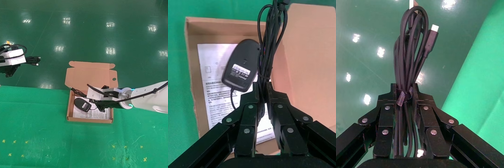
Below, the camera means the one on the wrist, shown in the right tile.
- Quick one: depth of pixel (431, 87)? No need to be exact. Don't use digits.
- forty-nine centimetres
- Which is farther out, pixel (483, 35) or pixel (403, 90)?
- pixel (483, 35)
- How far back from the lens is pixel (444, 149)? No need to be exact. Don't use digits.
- eight centimetres
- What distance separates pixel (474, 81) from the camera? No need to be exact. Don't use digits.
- forty-one centimetres
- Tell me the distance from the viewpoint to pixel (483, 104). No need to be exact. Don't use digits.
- forty centimetres
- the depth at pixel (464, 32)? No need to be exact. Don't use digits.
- forty-two centimetres
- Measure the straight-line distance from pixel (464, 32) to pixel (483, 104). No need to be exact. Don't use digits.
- nineteen centimetres
